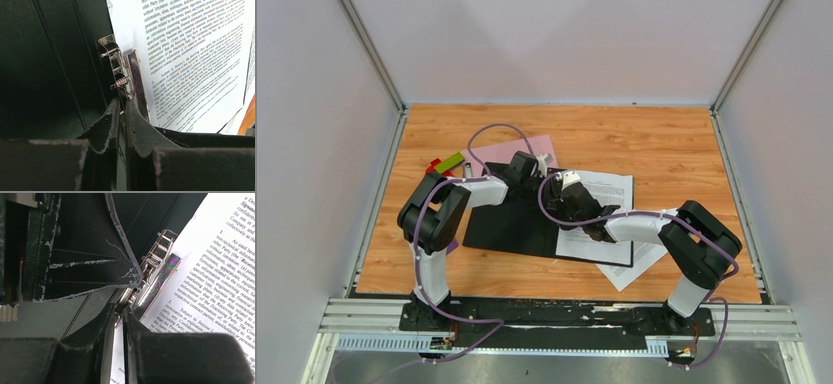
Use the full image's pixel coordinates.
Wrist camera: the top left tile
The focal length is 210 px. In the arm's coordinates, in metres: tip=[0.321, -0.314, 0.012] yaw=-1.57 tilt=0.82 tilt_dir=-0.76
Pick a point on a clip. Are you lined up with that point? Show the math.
Clip: at (120, 66)
Spot straight below the gripper: (115, 99)
Offset right in the image ≈ 0.001 m
Offset up in the image ≈ 0.027 m
Image right, in the arm's axes = (cos(yaw), sin(yaw)) = (cos(-1.57), sin(-1.57)) = (0.001, -1.000)
Image up, in the arm's axes = (-sin(yaw), cos(yaw)) = (1.000, 0.001)
Move = offset right × image right + offset up × image up = 0.001 × (0.001, -1.000) + 0.027 × (1.000, 0.001) = (0.027, -0.001) m
New position = tip + move = (0.321, -0.314) + (0.027, -0.001) = (0.348, -0.315) m
Length of the move = √(0.027² + (-0.001)²) = 0.027 m
Lined up (within 0.02 m)? 0.027 ≥ 0.02, so no
